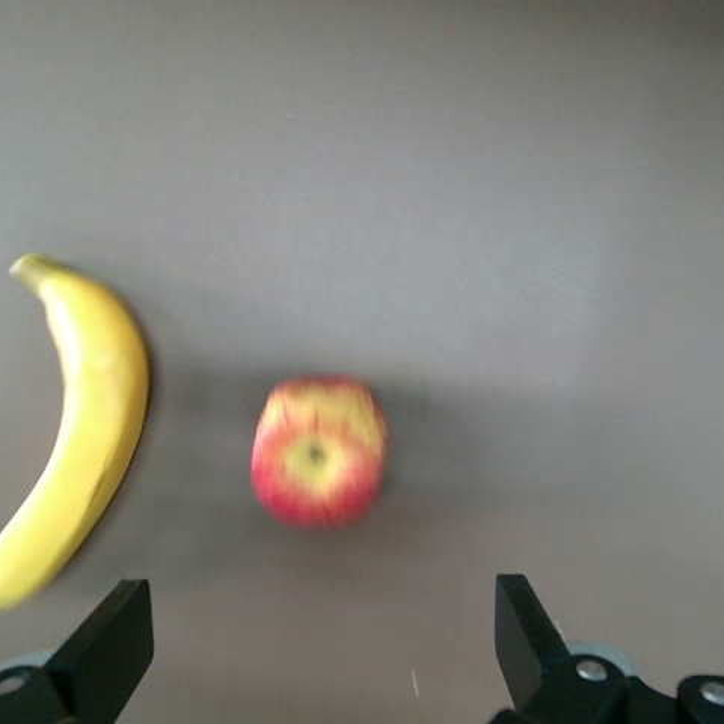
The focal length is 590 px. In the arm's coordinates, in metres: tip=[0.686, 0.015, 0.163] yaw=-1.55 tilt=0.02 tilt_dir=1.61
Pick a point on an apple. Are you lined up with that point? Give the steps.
Apple: at (320, 433)
Spot straight below the gripper: (348, 474)
Error right in the picture ≈ -0.013 m
Error up in the picture ≈ 0.020 m
Picture right, in the arm's axes = (cos(yaw), sin(yaw)) = (cos(-1.55), sin(-1.55)) = (0.021, -1.000)
Picture up, in the arm's axes = (-sin(yaw), cos(yaw)) = (1.000, 0.021)
Move = error right * picture right + error up * picture up = -0.013 * (0.021, -1.000) + 0.020 * (1.000, 0.021) = (0.020, 0.013) m
Goal = tip + move = (0.686, 0.015) + (0.020, 0.013) = (0.706, 0.028) m
Distance to move = sqrt(0.020^2 + 0.013^2) = 0.024 m
Lined up (within 0.02 m)? 0.024 >= 0.02, so no
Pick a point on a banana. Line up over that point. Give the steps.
Banana: at (95, 335)
Spot straight below the gripper: (348, 474)
Error right in the picture ≈ -0.131 m
Error up in the picture ≈ 0.070 m
Picture right, in the arm's axes = (cos(yaw), sin(yaw)) = (cos(-1.55), sin(-1.55)) = (0.021, -1.000)
Picture up, in the arm's axes = (-sin(yaw), cos(yaw)) = (1.000, 0.021)
Move = error right * picture right + error up * picture up = -0.131 * (0.021, -1.000) + 0.070 * (1.000, 0.021) = (0.067, 0.132) m
Goal = tip + move = (0.686, 0.015) + (0.067, 0.132) = (0.753, 0.147) m
Distance to move = sqrt(0.067^2 + 0.132^2) = 0.148 m
Lined up before moving (within 0.02 m)? 0.148 >= 0.02, so no
